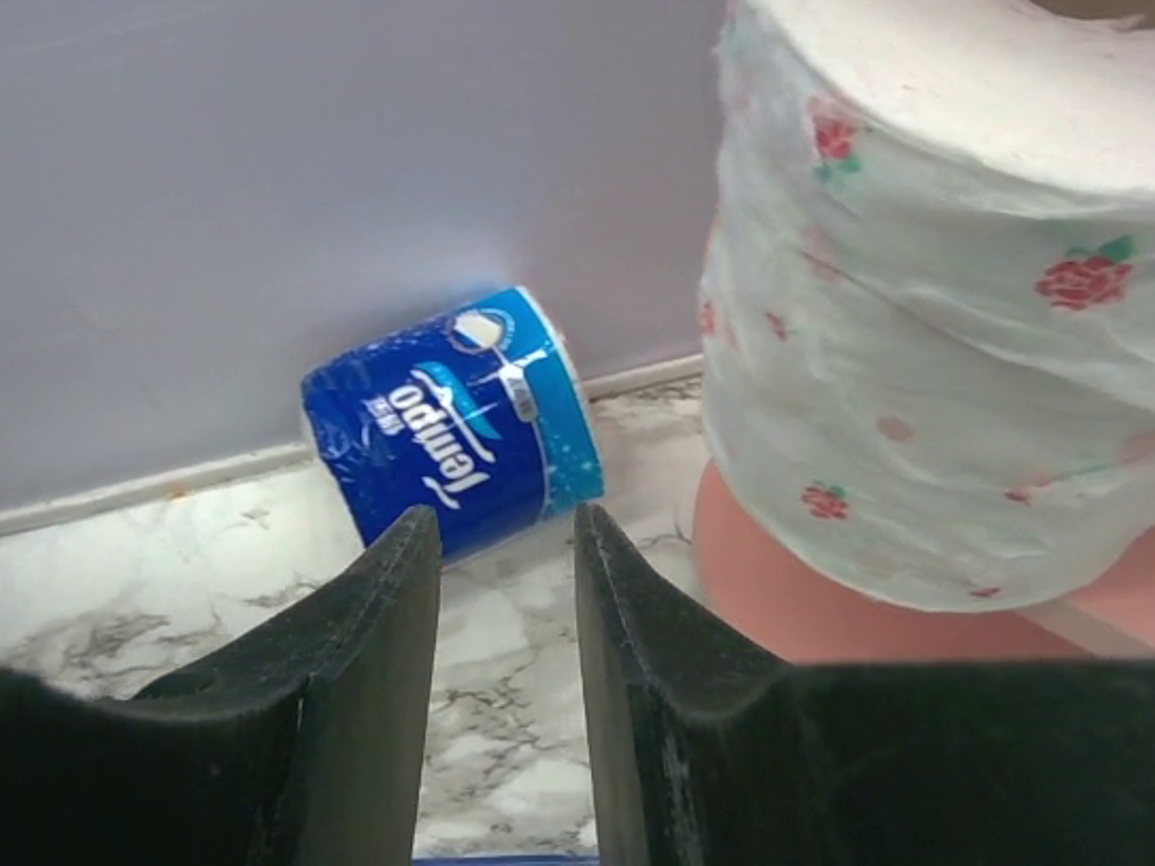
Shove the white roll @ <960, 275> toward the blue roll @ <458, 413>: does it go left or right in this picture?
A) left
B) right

A) left

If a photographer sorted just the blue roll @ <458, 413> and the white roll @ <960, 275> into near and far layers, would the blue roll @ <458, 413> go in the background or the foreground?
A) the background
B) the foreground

A) the background

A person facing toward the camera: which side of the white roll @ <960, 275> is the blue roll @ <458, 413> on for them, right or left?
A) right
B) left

A) right

